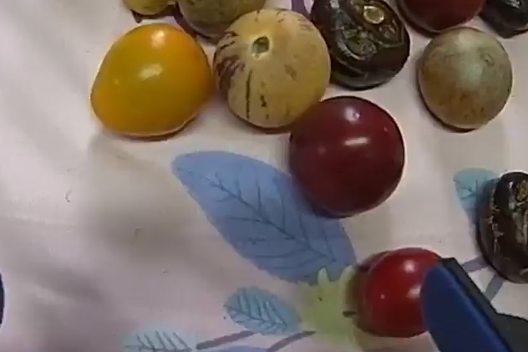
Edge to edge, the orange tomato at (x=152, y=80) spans 0.037 metres.
